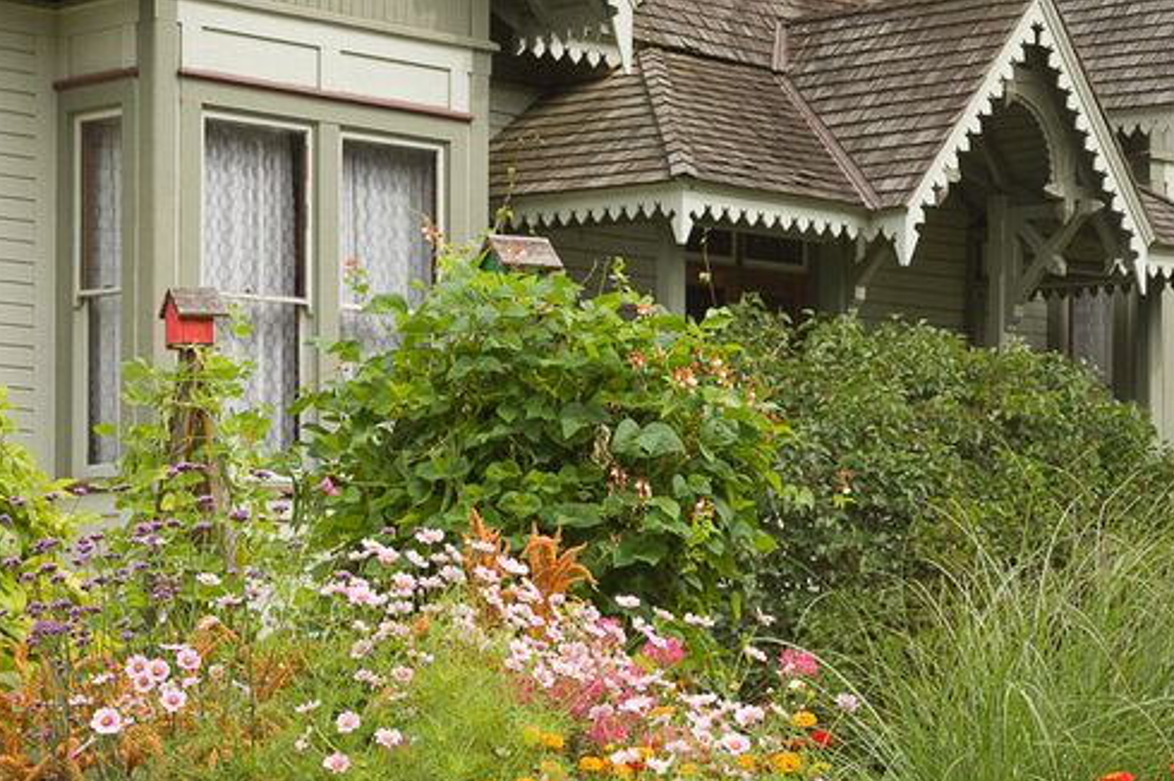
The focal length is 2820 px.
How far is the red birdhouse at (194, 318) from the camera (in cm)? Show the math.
Endpoints: (159, 313), (229, 313)
Actual size ~ 28.1 cm
Size in pixels = 229 - 159 = 70 px
Depth = focal length * actual size / size in pixels = 2820 * 28.1 / 70 = 1132.0 cm
